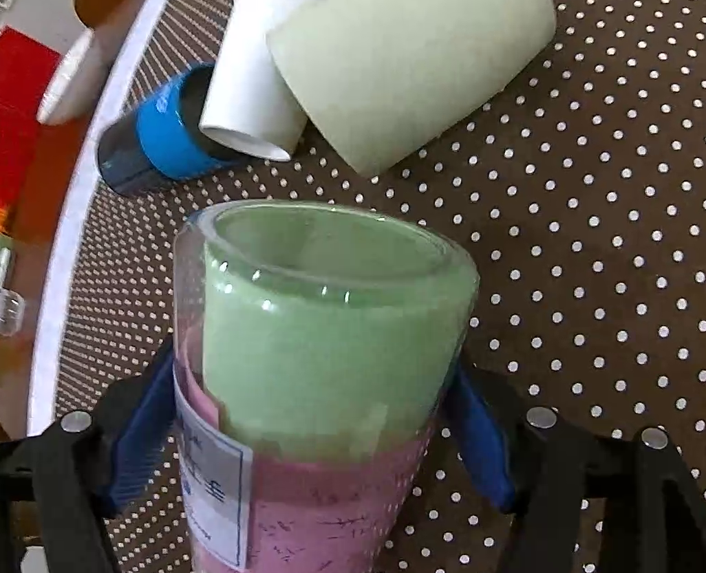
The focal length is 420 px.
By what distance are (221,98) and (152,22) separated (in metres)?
0.405

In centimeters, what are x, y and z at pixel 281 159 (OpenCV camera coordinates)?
(-4.0, -7.2, 23.0)

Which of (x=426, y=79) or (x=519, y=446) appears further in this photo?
(x=426, y=79)

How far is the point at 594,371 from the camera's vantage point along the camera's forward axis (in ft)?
0.422

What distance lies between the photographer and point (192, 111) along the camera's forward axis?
20.6 centimetres

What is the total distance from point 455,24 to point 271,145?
0.408 ft

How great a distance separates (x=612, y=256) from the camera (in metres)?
0.132

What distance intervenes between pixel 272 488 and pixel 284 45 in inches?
5.36

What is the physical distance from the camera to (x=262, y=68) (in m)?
0.181

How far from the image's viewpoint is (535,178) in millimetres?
153

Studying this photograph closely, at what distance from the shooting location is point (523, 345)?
0.145 meters

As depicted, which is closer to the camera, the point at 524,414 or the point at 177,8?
the point at 524,414

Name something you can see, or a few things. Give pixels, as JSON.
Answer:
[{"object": "clear cup", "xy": [313, 408]}]

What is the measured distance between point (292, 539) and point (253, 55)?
19.7cm

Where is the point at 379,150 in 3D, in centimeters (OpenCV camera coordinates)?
(1.1, -5.1, 15.4)

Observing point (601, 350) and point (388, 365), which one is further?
point (601, 350)

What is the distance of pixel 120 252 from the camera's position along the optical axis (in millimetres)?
312

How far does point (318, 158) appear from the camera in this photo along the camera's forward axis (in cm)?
21.7
